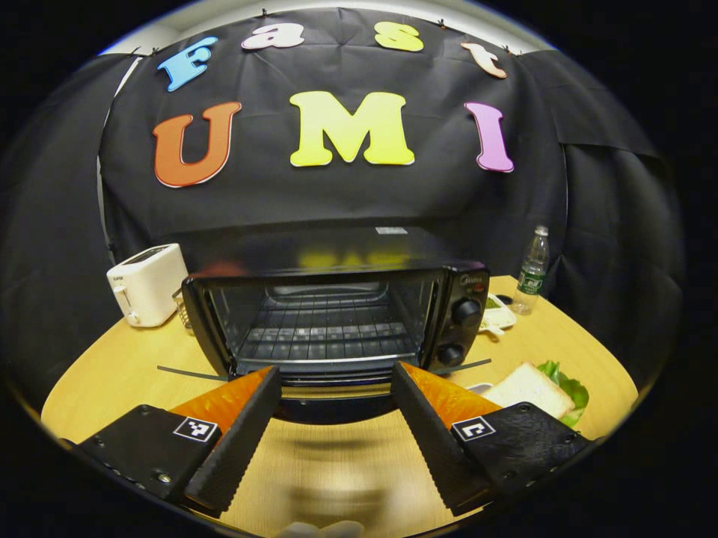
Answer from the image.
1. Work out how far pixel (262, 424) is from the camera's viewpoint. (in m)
About 0.092m.
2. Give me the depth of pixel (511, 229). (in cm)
Close to 66.4cm.
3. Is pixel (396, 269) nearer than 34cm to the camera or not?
yes
